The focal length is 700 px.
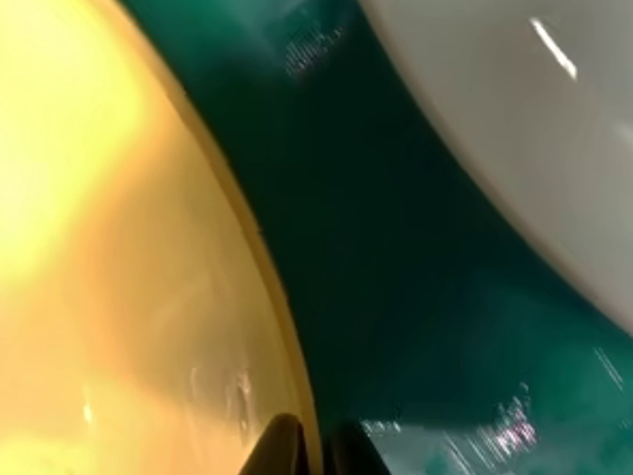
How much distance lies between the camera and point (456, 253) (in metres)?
0.10

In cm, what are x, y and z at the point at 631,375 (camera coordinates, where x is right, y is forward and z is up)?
(4.5, 10.1, -2.0)

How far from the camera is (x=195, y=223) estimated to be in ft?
0.32

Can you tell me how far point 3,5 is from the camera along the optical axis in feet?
0.31

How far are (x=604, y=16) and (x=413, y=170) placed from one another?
0.03m

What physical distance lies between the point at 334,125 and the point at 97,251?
0.04 meters

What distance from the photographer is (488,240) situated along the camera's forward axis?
98 mm

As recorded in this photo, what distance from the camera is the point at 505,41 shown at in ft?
0.29

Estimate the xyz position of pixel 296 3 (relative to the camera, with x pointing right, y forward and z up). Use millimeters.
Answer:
(-3, 92, 32)

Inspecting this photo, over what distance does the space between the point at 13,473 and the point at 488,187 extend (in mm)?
89

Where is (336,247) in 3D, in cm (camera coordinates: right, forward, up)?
(0.3, 10.1, -0.1)

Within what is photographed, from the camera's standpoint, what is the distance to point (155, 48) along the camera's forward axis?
9.3 centimetres

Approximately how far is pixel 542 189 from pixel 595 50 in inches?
0.74

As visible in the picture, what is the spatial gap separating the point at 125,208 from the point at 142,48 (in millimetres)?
23

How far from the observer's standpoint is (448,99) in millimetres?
90

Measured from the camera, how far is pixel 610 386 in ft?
0.33

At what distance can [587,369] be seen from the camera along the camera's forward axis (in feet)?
0.33

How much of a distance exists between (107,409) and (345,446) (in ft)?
0.14
